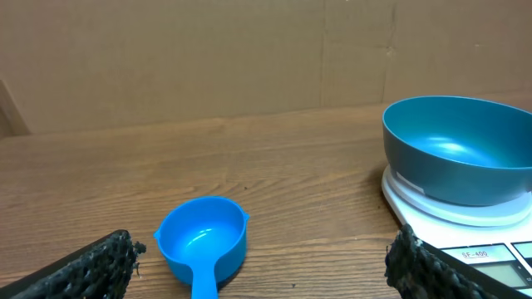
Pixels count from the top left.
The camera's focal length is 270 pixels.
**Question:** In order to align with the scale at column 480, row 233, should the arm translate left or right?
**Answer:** Right.

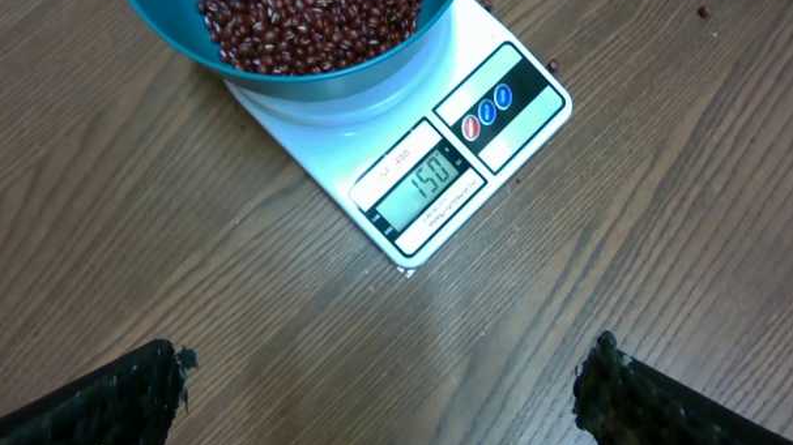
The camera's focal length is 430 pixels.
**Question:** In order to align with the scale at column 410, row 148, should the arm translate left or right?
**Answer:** Right.

